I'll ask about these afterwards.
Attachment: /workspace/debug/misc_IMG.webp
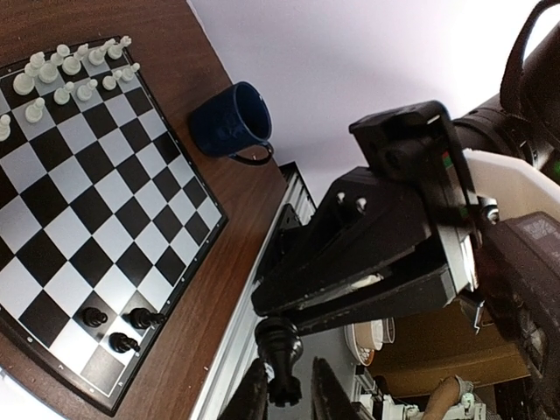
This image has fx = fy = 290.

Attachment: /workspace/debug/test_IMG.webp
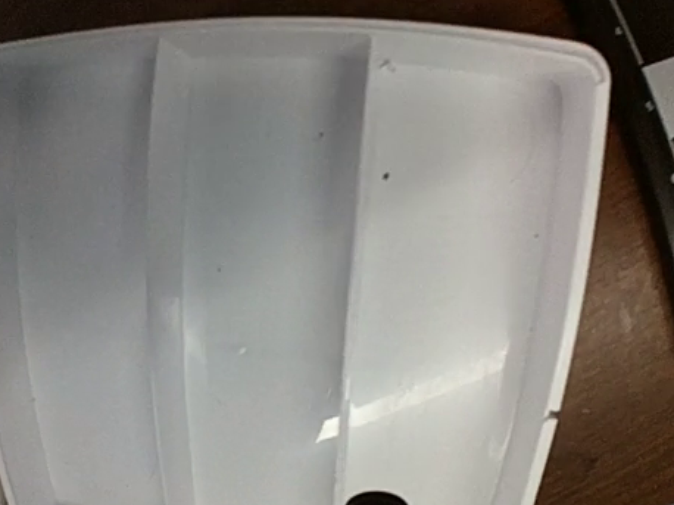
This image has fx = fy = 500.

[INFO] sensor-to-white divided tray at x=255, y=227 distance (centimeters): 20.9
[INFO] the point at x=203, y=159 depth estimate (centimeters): 20.7
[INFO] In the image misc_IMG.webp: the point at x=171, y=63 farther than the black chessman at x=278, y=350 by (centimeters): 26.7
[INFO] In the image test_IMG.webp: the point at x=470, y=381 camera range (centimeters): 20.8
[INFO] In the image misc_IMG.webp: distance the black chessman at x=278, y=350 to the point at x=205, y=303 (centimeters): 25.8
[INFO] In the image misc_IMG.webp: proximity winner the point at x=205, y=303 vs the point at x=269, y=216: point at x=205, y=303
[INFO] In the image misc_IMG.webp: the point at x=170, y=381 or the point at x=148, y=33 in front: point at x=170, y=381
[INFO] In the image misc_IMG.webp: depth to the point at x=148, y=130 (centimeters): 28.9
